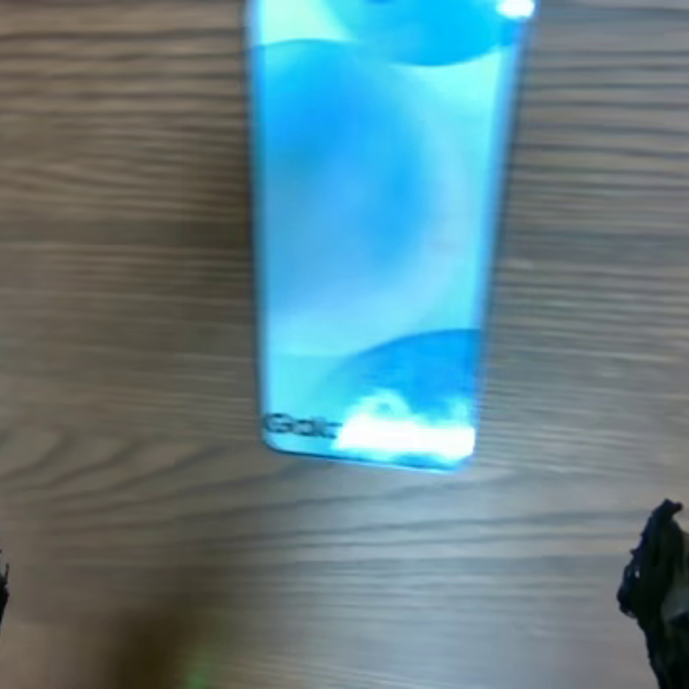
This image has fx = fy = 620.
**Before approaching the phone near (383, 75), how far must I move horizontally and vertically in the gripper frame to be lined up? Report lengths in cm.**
right 2.4 / up 6.4

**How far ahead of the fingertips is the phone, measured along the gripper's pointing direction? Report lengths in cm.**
11.9

